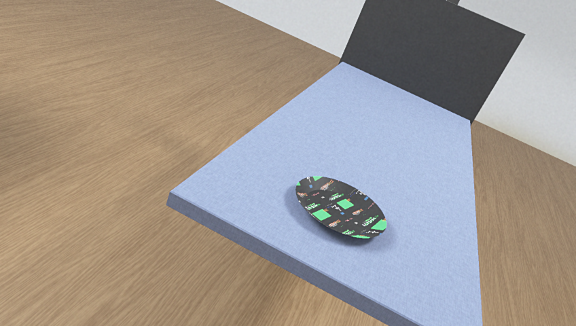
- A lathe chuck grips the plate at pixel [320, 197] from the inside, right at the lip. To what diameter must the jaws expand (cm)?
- 17 centimetres
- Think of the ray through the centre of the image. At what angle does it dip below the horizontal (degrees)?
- 27°
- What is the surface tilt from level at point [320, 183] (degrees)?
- 32°
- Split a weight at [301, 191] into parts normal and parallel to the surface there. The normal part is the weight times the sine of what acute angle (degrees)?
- 59°
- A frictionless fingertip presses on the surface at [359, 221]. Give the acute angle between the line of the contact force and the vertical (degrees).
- 0°
